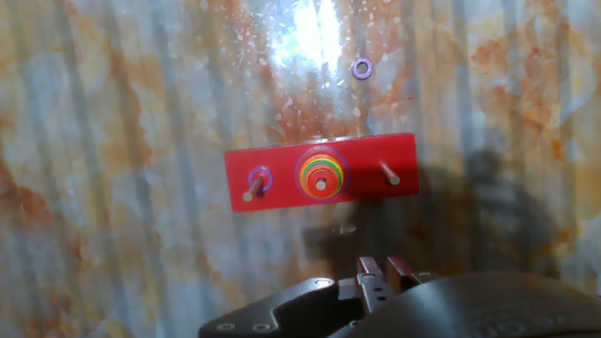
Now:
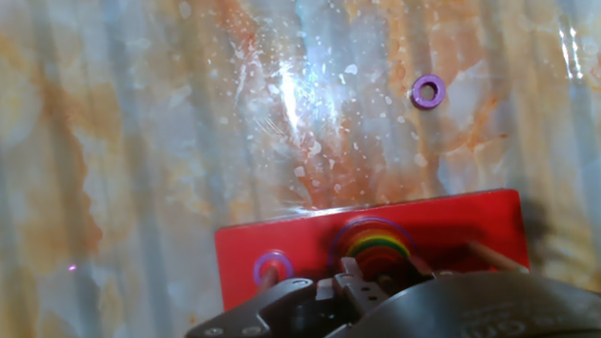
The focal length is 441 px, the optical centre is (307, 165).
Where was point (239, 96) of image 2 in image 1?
[240, 65]
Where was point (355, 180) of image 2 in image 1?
[314, 123]
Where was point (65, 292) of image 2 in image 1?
[129, 188]
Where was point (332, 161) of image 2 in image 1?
[300, 111]
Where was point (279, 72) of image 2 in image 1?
[266, 51]
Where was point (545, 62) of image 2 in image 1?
[441, 50]
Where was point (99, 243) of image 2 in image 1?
[150, 158]
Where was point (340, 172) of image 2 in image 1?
[304, 118]
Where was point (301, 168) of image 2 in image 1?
[279, 114]
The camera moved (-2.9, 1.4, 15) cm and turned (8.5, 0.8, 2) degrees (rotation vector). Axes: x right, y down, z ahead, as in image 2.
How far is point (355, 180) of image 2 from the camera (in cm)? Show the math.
Same point in image 1: (314, 123)
Lens distortion: small
Corrected for the turn = (314, 123) rotated by (-8.5, -0.8, -2) degrees = (307, 188)
Disparity in x = 307 - 355 = -48 px
Pixels from centre = 307 - 307 = 0 px
Depth = (focal length * move right - pixels from centre * move ahead) / disparity = (441 * (-2.9) - 0 * 15) / (-48) = (-1278.9 - 0) / (-48) = -1278.9 / (-48) = 26.6 cm
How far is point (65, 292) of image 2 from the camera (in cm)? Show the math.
Same point in image 1: (129, 188)
Lens distortion: small
Corrected for the turn = (129, 188) rotated by (-8.5, -0.8, -2) degrees = (120, 261)
Disparity in x = 120 - 65 = 55 px
Pixels from centre = 120 - 307 = -187 px
Depth = (focal length * move right - pixels from centre * move ahead) / disparity = (441 * (-2.9) - (-187) * 15) / 55 = (-1278.9 - (-2805)) / 55 = 1526.1 / 55 = 27.7 cm
